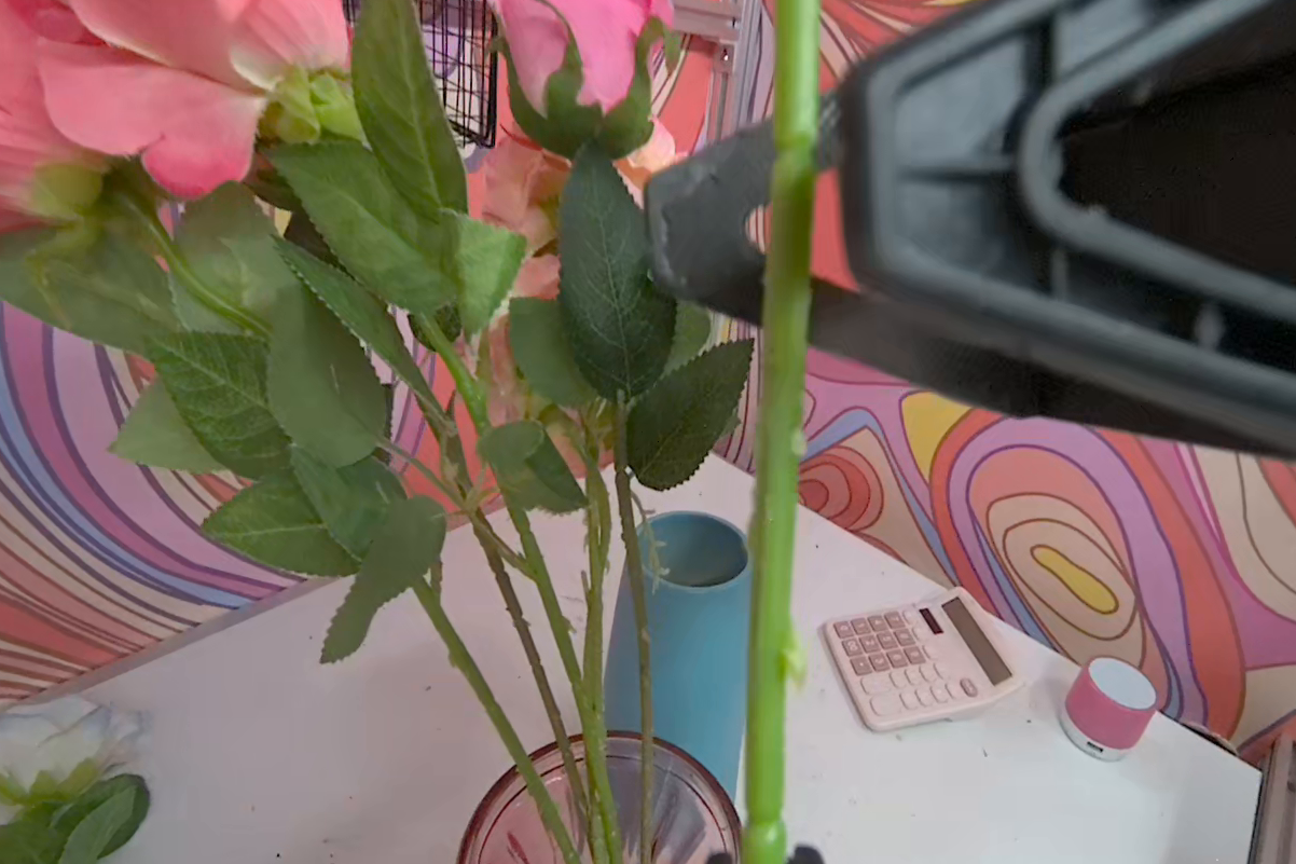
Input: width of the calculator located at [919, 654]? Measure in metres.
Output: That'd be about 0.142m.
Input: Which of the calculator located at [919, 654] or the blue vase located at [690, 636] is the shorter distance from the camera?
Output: Looks like the blue vase.
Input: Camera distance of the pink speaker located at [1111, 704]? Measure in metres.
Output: Approximately 0.587m.
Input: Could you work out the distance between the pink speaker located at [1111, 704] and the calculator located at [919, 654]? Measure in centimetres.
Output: It comes to 15.5cm.
